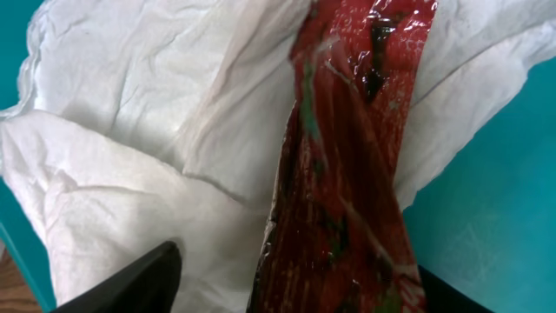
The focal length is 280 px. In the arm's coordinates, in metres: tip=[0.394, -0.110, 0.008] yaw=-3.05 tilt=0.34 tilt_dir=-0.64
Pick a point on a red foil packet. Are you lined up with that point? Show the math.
Red foil packet: pixel (339, 266)
Where the gripper would land: (276, 257)
Error right in the image ≈ 0.021 m
Error up in the image ≈ 0.012 m (measured parallel to the ground, though from here the point appears below the landing spot)
Image right, in the arm's axes = (cos(yaw), sin(yaw)) = (cos(-3.05), sin(-3.05)) = (-0.996, -0.091)
Image up, in the arm's axes = (-sin(yaw), cos(yaw)) = (0.091, -0.996)
Move = error right × image right + error up × image up = 0.021 × (-0.996, -0.091) + 0.012 × (0.091, -0.996) = (-0.020, -0.014) m
New position = tip + move = (0.394, -0.110) + (-0.020, -0.014) = (0.374, -0.124) m
Distance to move = √((-0.020)² + (-0.014)²) = 0.024 m
Lined up (within 0.02 m)? 0.024 ≥ 0.02, so no
